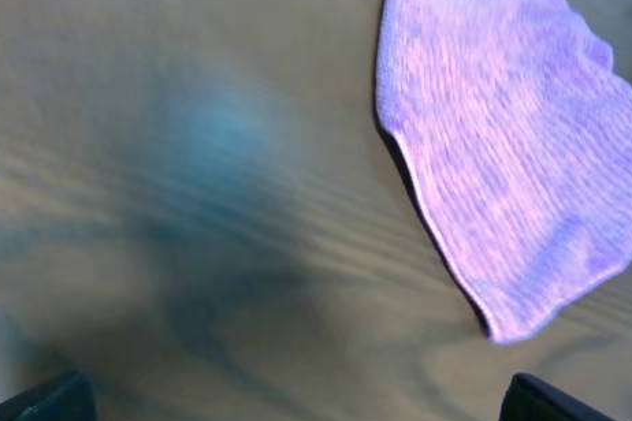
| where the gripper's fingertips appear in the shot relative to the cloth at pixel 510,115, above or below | below |
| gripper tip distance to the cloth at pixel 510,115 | 0.300 m |
